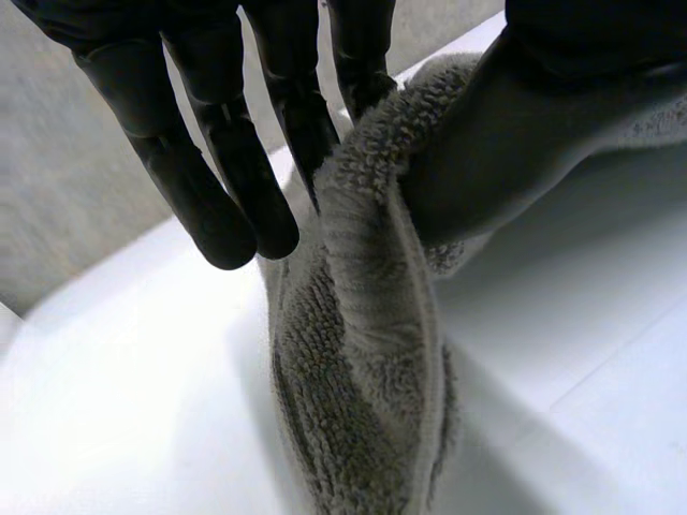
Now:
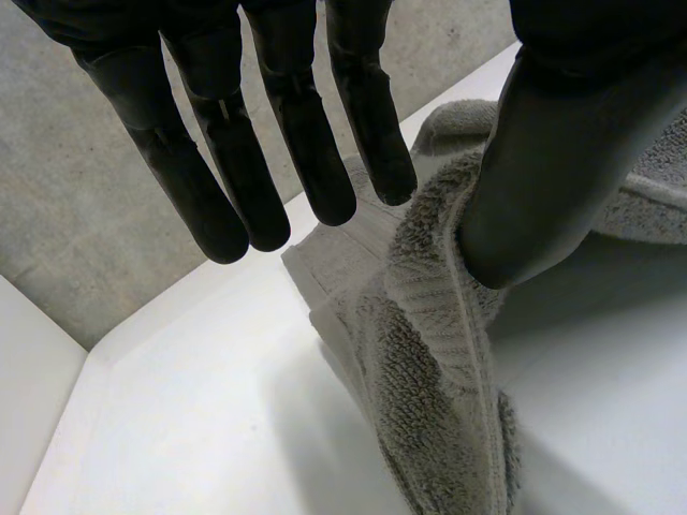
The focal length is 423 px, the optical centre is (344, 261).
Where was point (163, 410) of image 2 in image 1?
[93, 405]
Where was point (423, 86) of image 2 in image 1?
[415, 41]
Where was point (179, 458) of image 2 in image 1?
[102, 474]
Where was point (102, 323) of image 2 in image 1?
[40, 287]
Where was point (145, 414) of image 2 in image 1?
[72, 407]
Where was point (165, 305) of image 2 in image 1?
[113, 271]
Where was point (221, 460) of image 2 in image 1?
[149, 485]
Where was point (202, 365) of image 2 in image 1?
[143, 351]
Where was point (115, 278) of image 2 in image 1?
[55, 237]
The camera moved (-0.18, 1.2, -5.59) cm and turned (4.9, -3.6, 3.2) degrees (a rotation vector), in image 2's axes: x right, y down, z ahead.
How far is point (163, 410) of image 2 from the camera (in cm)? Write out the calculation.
In image 1: (93, 405)
Lens distortion: small
Corrected for the turn = (93, 405) rotated by (-4.9, 3.6, -3.2) degrees = (129, 454)
Parallax in y = 454 - 410 = 44 px
Pixels from centre = 454 - 261 = 193 px
Depth = (focal length * move down - pixels from centre * move ahead) / parallax = (423 * 1.2 - 193 * (-5.59)) / 44 = (507.6 - (-1078.87)) / 44 = 1586.47 / 44 = 36.1 cm
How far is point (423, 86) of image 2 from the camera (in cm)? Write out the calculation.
In image 1: (415, 41)
Lens distortion: small
Corrected for the turn = (415, 41) rotated by (-4.9, 3.6, -3.2) degrees = (428, 79)
Parallax in y = 79 - 86 = -7 px, too small to triangulate
Estimated depth: about 72.2 cm
